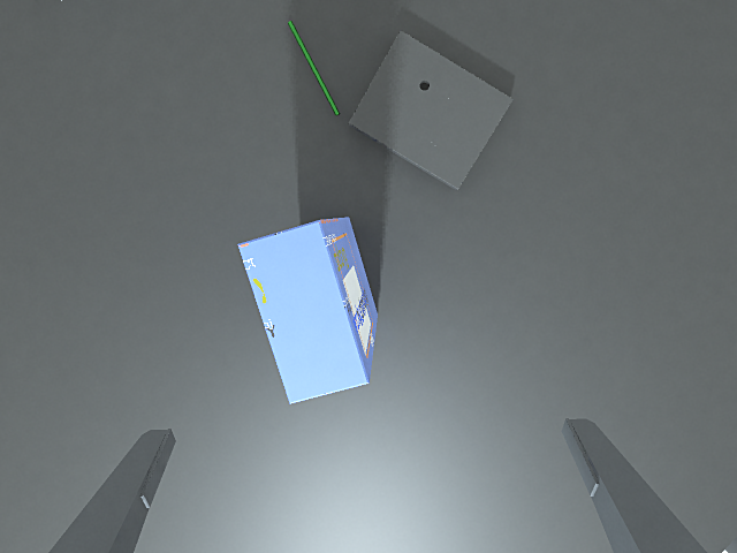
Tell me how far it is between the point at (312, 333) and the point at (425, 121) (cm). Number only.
18
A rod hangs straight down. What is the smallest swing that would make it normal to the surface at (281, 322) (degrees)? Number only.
0
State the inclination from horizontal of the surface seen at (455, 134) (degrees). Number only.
0
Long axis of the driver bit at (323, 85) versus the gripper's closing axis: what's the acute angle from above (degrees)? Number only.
63
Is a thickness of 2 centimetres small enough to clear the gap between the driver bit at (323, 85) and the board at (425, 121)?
no
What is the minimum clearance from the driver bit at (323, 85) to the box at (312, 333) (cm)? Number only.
7
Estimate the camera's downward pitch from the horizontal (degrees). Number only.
82
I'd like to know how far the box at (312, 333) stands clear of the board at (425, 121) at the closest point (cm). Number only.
5
